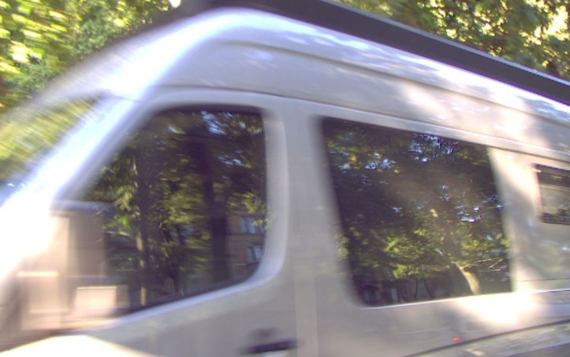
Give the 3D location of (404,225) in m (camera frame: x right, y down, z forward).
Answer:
(0.52, 0.20, 2.99)

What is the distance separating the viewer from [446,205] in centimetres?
330

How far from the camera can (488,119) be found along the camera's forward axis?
12.5ft

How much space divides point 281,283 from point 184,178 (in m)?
0.55

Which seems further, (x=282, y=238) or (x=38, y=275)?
(x=282, y=238)

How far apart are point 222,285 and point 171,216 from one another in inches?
11.9

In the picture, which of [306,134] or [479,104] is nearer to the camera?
[306,134]

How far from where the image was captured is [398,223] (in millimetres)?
3029

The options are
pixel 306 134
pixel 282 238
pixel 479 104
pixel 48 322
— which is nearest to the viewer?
pixel 282 238

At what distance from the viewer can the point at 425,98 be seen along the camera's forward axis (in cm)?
343

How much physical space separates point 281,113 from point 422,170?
90cm

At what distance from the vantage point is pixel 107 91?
2277 millimetres

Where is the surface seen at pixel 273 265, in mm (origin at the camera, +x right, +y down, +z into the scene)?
(-43, 302, 2416)

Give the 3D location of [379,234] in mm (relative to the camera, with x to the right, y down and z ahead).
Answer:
(405, 235, 2962)

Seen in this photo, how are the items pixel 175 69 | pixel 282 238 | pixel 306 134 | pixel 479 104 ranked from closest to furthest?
pixel 175 69
pixel 282 238
pixel 306 134
pixel 479 104

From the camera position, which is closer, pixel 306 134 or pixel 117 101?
pixel 117 101

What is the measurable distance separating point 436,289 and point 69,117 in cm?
175

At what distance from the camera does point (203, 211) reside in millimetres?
2225

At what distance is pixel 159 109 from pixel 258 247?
2.13 ft

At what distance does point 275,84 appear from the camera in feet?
8.90

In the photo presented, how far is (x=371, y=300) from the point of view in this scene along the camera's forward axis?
2.76 metres

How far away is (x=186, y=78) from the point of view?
240cm

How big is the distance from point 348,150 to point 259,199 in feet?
1.77
